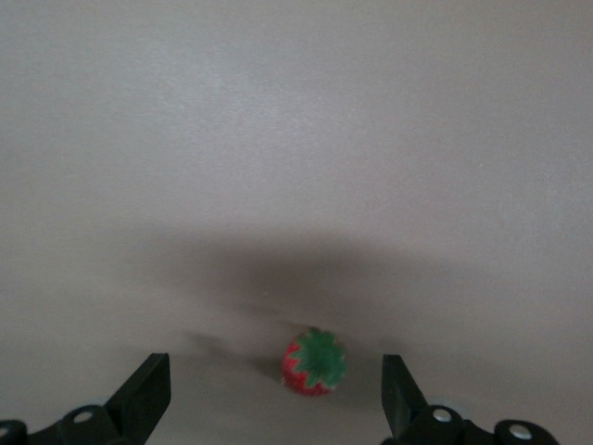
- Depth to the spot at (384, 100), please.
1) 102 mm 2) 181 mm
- 2) 181 mm
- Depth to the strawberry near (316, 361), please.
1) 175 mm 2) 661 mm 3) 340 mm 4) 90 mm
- 1) 175 mm
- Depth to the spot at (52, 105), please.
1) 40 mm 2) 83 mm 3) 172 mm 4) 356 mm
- 3) 172 mm
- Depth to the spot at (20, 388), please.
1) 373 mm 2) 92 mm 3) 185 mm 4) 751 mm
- 3) 185 mm
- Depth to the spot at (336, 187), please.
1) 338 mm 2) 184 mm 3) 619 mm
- 2) 184 mm
